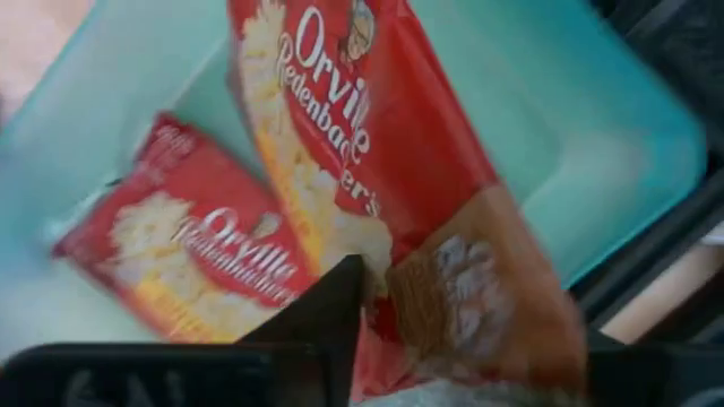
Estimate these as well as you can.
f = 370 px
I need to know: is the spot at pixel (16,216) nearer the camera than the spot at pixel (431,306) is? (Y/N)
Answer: N
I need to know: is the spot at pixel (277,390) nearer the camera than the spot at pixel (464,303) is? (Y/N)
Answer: Y
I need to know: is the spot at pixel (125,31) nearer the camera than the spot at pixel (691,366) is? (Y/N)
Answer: N
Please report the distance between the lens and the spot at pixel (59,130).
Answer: 20.0cm
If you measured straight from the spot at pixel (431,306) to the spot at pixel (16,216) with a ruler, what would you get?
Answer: 24.4cm
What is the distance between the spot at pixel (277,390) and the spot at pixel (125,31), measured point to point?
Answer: 22.1cm
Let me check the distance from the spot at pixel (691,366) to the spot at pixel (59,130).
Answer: 26.6cm
